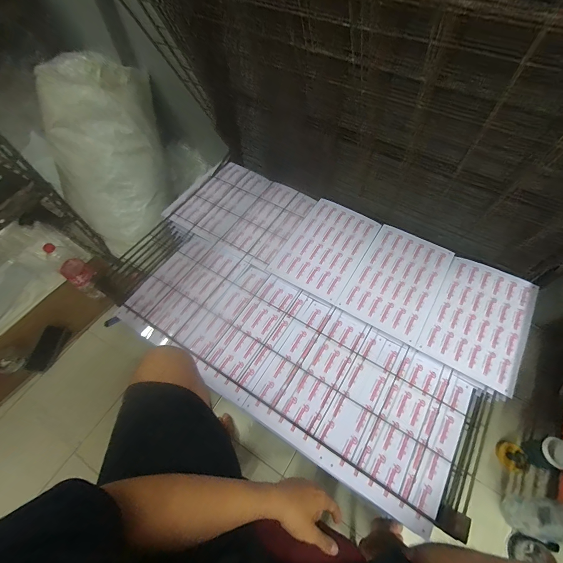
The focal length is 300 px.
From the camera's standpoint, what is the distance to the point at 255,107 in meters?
1.000

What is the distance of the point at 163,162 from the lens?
1.197 meters

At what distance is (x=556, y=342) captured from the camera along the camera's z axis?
3.273 ft

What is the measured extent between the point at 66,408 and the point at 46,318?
33.3cm

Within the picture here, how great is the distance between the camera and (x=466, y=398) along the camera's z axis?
0.687 meters

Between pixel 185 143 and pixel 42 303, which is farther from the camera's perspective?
pixel 185 143

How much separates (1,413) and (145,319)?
66.7cm

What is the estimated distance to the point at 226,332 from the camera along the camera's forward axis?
765 millimetres

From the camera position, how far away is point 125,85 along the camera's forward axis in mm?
1034

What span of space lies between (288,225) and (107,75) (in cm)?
78.4

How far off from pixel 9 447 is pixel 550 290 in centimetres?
186.8

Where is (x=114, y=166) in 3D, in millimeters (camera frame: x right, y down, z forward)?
(-590, -405, 1056)

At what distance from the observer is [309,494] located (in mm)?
456

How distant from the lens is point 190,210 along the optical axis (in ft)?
3.202

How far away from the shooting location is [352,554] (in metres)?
0.460

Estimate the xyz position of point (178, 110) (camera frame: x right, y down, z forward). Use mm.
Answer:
(-475, -786, 1374)

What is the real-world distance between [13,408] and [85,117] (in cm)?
98.0

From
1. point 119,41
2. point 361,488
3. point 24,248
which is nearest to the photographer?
point 361,488

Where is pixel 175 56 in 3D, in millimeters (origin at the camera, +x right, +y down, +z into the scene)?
(-277, -587, 782)

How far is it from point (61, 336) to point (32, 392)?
19.5 cm

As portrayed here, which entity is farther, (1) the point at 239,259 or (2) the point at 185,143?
(2) the point at 185,143

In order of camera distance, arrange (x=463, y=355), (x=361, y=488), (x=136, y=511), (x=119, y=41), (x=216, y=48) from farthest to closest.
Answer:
(x=119, y=41)
(x=216, y=48)
(x=463, y=355)
(x=361, y=488)
(x=136, y=511)

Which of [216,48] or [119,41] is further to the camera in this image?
[119,41]
